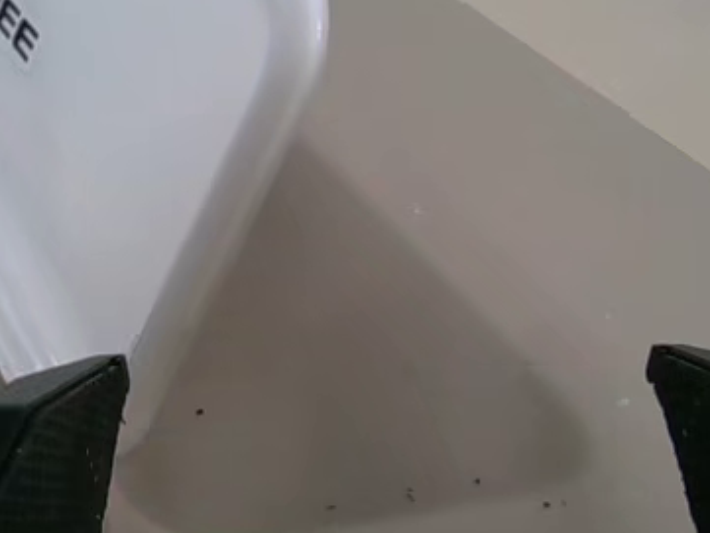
Order the spot at (410,317) and the spot at (118,252) by distance to the camera: which is closest?
A) the spot at (410,317) B) the spot at (118,252)
B)
How far does the spot at (457,490) sit from the spot at (701,197)?
A) 13.1 inches B) 4.6 inches C) 7.8 inches D) 2.8 inches
B)
Using depth, how far is the spot at (488,268) from the spot at (118,252)?
A) 0.6 inches B) 2.0 inches C) 3.7 inches D) 1.1 inches
C)
Does the spot at (488,268) or the spot at (457,490) sit farther from the camera?
A) the spot at (457,490) B) the spot at (488,268)
B)
